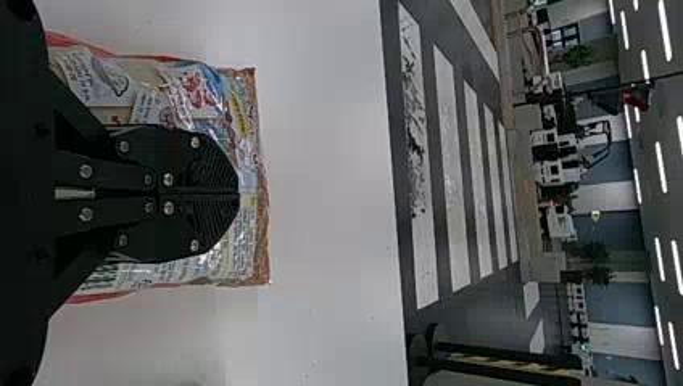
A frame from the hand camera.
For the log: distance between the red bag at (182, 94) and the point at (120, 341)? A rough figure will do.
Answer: That's roughly 16 centimeters.
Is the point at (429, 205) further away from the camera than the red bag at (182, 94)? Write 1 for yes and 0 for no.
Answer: 1
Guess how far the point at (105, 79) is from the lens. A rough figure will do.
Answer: Its depth is about 18 centimeters.
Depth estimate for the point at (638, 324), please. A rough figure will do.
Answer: Approximately 1061 centimeters.
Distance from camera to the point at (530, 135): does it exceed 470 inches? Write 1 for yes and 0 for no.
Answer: 0
